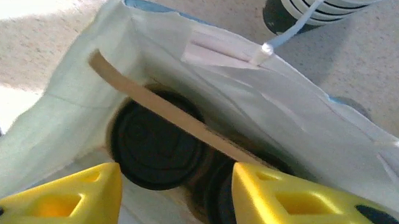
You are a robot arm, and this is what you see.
(1) Would the gripper still be short of the takeout coffee near x=155, y=145 after advancing 260 millimeters in the direction it points? True or false?
Solution: false
(2) With a tolerance of 44 millimeters, is the gripper pointed at the takeout coffee near x=155, y=145? True or false?
Solution: false
(3) Determine whether the gripper is lined up with the open paper bag near x=85, y=91 to a tolerance of 20 millimeters. True or false?
Solution: false
(4) What's the approach distance from the fingertips to the open paper bag near x=85, y=91? In mm, please.
Solution: The open paper bag near x=85, y=91: 62 millimeters.
